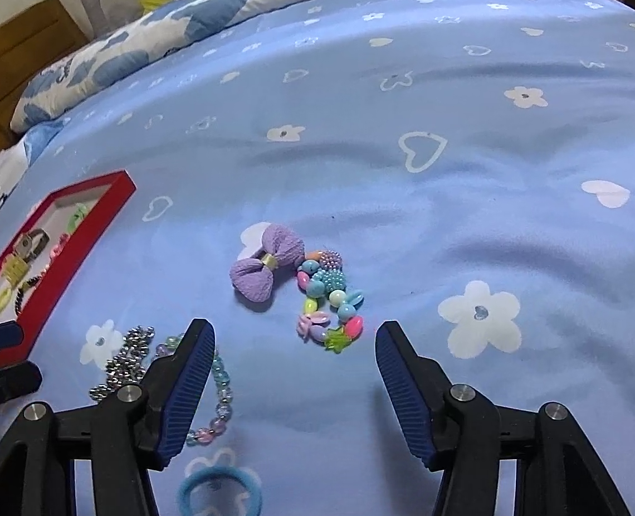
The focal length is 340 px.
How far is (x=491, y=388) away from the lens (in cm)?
12.4

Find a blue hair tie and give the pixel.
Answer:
(221, 502)

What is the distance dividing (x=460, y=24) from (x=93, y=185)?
1.884 ft

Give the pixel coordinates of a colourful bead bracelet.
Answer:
[330,301]

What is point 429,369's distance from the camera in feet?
0.296

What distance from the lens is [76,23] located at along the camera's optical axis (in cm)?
116.8

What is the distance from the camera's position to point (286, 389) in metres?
0.155

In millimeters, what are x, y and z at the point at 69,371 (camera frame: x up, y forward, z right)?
(-88, 196, -181)

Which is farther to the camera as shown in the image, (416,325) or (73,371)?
(73,371)

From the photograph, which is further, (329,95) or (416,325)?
(329,95)

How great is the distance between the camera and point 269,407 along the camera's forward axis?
0.151 meters

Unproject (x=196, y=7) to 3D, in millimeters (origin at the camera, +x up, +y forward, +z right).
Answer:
(743, 772, -346)

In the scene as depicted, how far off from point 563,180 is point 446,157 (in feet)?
0.291

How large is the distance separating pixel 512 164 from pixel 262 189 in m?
0.192

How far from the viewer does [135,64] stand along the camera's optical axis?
31.84 inches

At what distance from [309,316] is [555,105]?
0.282 meters

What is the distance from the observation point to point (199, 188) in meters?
0.299

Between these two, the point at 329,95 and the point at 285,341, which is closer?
the point at 285,341

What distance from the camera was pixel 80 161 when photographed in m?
0.494

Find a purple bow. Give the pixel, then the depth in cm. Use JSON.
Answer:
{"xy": [265, 268], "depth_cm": 19.3}
